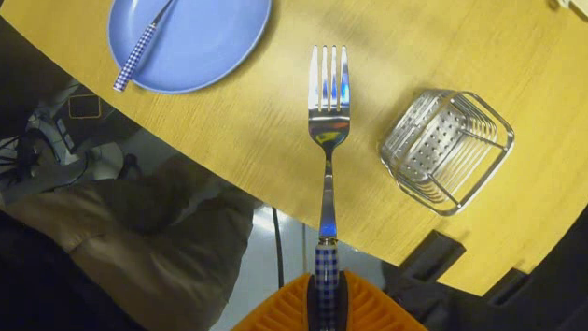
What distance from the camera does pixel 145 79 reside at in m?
0.297

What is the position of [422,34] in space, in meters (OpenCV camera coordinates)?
(0.134, -0.161, 0.278)

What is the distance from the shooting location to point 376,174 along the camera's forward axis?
328 millimetres

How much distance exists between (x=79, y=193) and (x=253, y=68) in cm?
35.5

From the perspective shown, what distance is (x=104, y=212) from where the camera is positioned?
15.57 inches

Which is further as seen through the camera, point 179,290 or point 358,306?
point 179,290

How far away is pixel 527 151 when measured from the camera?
282 mm

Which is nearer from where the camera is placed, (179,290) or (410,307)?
(179,290)

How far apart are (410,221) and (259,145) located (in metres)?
0.201

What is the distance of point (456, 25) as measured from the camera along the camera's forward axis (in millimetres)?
269

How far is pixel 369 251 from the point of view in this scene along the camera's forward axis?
35.4 centimetres

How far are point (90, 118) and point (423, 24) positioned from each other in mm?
917

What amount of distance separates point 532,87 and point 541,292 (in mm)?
688

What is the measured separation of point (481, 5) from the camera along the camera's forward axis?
0.255m

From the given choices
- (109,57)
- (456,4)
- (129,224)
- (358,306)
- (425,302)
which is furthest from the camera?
(425,302)

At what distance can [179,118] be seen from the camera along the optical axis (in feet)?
1.088

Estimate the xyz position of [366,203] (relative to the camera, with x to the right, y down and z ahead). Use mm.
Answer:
(81, 50, 338)

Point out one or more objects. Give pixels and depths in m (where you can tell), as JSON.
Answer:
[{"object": "blue plate", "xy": [192, 16], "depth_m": 0.292}, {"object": "wooden table", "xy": [398, 2], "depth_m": 0.270}, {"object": "metal fork", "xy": [329, 114]}, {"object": "wire cutlery holder", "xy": [446, 150]}]
